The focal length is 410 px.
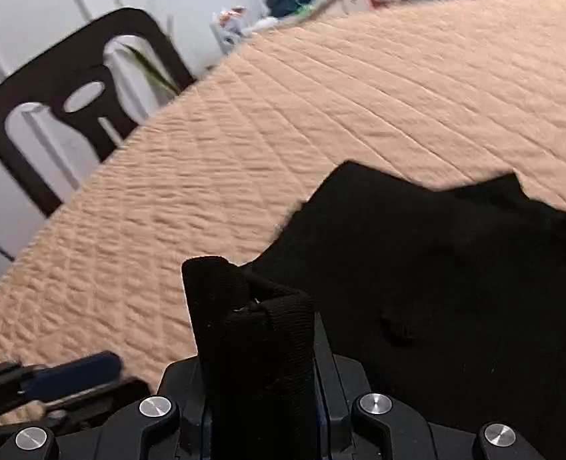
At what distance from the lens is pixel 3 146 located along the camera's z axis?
0.541 meters

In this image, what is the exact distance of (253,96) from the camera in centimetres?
46.2

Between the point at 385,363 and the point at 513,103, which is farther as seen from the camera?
the point at 513,103

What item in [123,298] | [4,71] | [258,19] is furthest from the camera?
[258,19]

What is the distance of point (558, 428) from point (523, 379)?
0.025 m

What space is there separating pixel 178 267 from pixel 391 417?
0.224 meters

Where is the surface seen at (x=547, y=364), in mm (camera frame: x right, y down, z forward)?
(102, 51, 127)

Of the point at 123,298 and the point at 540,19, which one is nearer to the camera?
the point at 123,298

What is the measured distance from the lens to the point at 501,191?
0.193 meters

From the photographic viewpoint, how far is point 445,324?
158 millimetres

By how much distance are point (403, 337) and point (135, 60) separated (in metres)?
1.772

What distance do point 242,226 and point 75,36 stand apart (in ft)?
1.872

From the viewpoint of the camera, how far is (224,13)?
1.741m

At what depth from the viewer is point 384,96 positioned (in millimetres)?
349

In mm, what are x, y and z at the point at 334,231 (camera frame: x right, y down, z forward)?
(27, 1, 217)

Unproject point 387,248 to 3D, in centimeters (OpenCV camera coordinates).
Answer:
(5.1, 0.9, 19.5)

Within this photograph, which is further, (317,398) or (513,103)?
(513,103)

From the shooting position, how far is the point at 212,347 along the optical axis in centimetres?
7.6

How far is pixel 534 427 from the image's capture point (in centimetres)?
11.3

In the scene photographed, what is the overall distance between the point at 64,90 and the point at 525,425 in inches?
29.76

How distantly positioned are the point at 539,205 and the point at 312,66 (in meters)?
0.361

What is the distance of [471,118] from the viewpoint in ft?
0.914

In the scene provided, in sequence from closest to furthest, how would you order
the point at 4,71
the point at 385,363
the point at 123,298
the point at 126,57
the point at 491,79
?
the point at 385,363, the point at 123,298, the point at 491,79, the point at 4,71, the point at 126,57
